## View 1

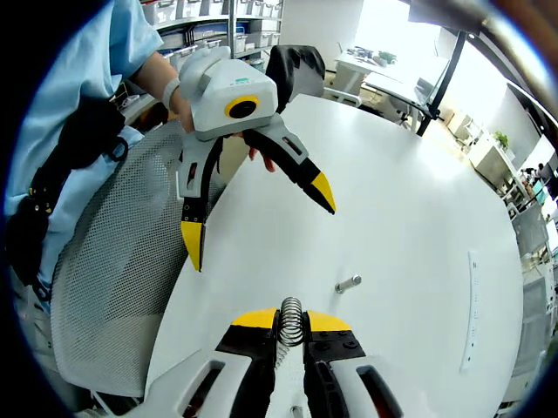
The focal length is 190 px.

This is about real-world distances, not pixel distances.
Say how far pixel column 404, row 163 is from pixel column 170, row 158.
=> 52.5 centimeters
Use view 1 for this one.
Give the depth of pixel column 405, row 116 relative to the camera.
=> 175.1 centimeters
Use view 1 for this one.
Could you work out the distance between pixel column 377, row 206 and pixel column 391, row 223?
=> 4.0 centimeters
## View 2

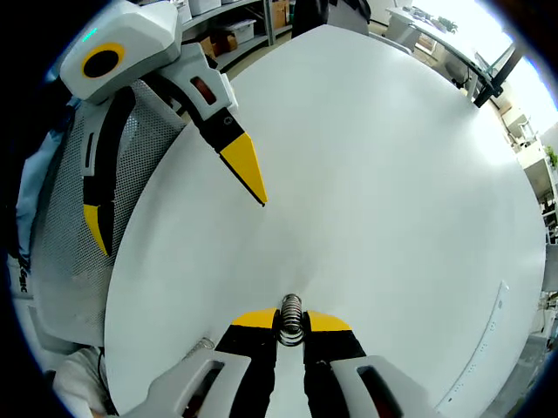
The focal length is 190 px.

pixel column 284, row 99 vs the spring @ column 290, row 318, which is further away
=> Pixel column 284, row 99
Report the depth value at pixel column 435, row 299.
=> 15.1 centimeters
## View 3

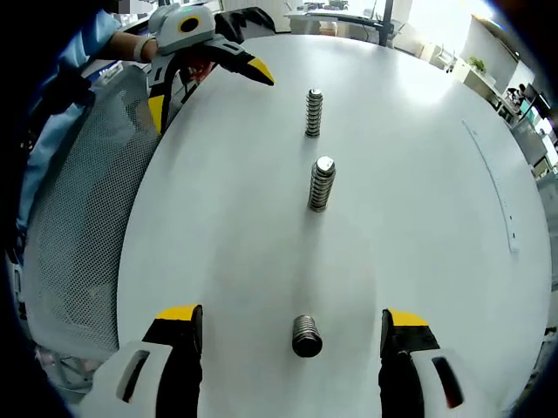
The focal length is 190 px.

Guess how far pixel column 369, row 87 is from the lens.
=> 23.5 centimeters
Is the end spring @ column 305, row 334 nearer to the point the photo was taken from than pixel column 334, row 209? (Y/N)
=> Y
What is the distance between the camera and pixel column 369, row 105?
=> 21.5 centimeters
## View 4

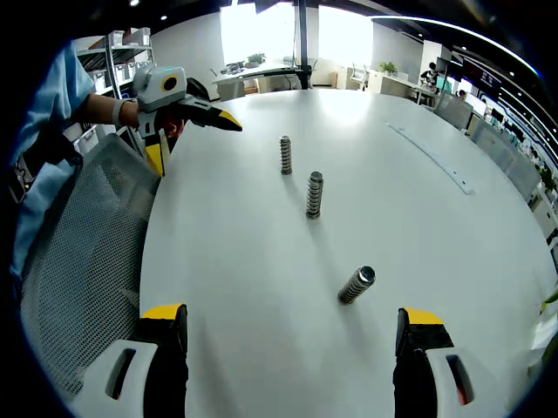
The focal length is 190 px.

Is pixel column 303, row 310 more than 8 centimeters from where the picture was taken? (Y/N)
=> Y
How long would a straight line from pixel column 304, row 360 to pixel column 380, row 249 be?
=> 14.1 centimeters
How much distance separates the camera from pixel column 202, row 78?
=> 278.1 centimeters
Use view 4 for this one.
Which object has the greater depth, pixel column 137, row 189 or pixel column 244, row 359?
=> Pixel column 137, row 189
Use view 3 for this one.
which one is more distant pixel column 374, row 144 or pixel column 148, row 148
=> Pixel column 148, row 148
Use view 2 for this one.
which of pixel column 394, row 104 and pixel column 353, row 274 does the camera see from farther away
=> Pixel column 394, row 104
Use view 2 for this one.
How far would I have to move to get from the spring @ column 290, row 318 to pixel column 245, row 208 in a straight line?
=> 11.3 centimeters
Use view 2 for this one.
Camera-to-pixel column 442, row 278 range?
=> 15.5 centimeters
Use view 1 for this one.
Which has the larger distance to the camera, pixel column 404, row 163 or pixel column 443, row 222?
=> Pixel column 404, row 163
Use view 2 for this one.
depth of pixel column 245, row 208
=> 17.7 centimeters
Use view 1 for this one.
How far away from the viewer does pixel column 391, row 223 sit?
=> 30.6 centimeters
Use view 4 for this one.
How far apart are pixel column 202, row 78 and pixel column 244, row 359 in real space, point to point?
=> 455.0 centimeters
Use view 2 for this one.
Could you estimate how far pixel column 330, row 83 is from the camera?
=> 20.9 centimeters
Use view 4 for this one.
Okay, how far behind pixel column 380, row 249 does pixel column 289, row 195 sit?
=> 5.5 centimeters
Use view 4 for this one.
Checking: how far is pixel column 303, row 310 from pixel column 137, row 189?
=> 34.2 centimeters
